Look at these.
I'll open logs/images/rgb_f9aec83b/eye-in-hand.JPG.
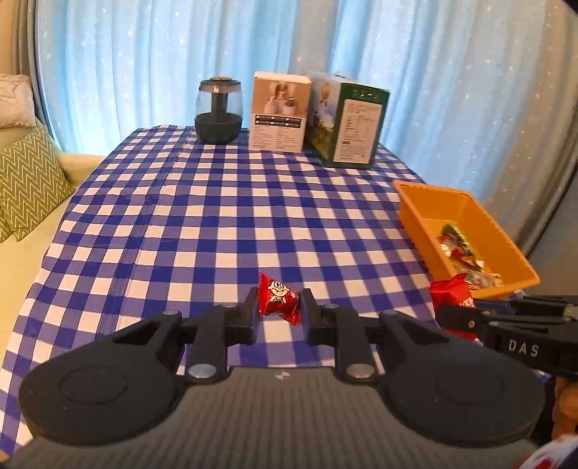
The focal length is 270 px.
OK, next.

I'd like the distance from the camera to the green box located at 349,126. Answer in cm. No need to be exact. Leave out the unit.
55
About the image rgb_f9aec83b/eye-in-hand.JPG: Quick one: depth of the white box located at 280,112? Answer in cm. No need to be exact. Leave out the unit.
59
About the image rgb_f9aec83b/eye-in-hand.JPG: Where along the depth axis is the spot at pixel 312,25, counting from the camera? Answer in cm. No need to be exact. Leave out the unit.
61
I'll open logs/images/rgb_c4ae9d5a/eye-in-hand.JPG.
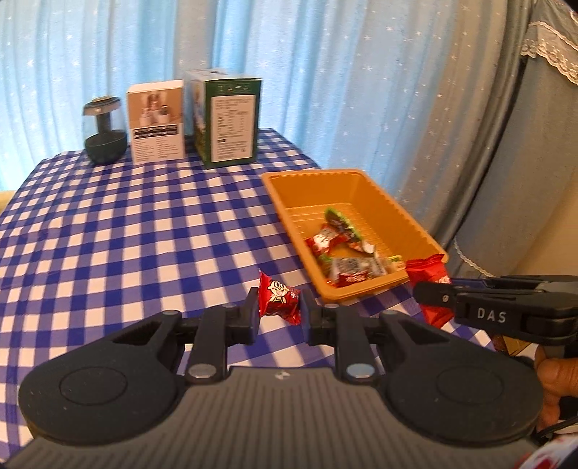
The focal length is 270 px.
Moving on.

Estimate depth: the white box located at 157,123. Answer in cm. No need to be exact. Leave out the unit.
55
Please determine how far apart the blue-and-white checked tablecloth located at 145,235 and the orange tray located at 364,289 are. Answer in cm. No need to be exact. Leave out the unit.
34
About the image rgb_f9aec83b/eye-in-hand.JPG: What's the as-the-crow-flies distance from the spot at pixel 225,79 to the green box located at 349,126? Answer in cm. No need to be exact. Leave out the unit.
33
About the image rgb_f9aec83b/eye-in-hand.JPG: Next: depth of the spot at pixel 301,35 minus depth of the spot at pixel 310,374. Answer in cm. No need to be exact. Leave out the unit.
58
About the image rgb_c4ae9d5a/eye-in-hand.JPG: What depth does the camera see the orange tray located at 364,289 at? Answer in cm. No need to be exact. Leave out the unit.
29
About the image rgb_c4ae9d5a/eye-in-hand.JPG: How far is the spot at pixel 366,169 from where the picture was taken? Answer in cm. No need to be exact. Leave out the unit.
102
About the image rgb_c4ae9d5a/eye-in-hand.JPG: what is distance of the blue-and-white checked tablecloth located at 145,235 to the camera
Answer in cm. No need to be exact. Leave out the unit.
40
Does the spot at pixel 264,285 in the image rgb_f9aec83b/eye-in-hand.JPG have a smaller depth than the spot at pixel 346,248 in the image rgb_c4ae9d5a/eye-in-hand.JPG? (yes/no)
yes
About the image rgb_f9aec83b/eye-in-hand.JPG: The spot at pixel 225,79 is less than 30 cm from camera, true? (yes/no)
no
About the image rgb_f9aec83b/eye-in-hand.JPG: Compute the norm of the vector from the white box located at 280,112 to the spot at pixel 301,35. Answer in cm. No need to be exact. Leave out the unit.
30
